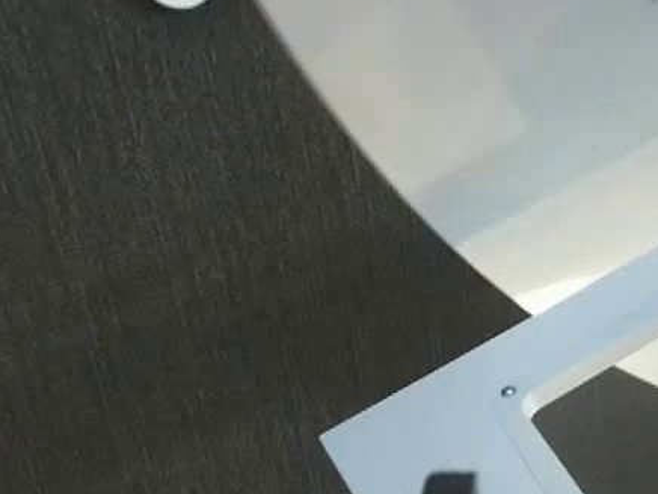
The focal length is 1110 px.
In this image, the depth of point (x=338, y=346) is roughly 136 centimeters.
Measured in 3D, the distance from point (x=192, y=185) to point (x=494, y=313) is 40 centimeters.
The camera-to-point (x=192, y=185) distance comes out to 127 centimeters.
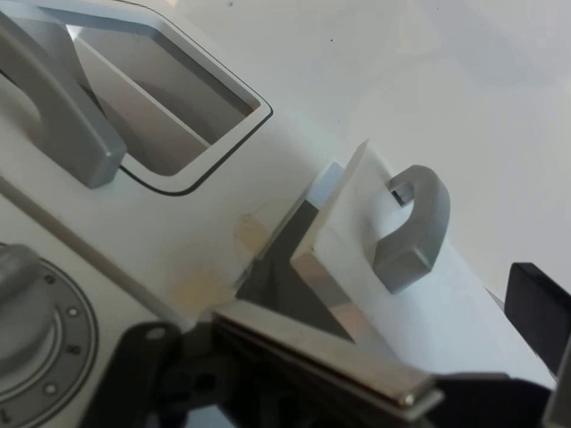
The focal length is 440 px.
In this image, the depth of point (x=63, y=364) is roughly 12 centimeters.
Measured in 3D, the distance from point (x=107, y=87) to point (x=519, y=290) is 26 centimeters.
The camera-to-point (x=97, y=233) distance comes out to 15 centimeters.
